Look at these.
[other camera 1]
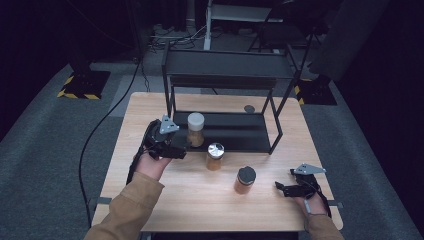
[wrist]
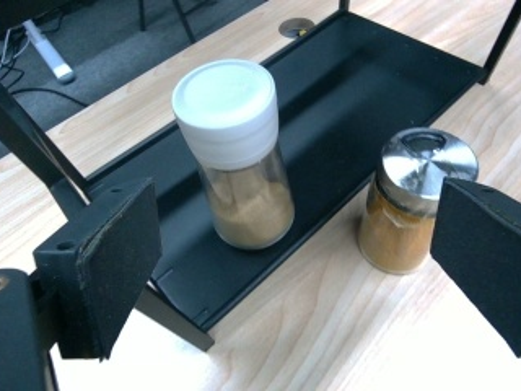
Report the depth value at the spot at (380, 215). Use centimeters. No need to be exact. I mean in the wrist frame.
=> 24 cm
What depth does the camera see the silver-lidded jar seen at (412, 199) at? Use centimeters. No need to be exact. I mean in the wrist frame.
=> 20 cm
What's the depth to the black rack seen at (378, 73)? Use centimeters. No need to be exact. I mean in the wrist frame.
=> 40 cm
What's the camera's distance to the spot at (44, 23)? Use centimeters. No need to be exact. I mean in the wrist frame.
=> 264 cm
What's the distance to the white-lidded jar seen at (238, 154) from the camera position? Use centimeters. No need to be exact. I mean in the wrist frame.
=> 20 cm
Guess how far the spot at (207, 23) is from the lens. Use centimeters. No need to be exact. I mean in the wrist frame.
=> 219 cm
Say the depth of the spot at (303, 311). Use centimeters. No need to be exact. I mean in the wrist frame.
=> 26 cm
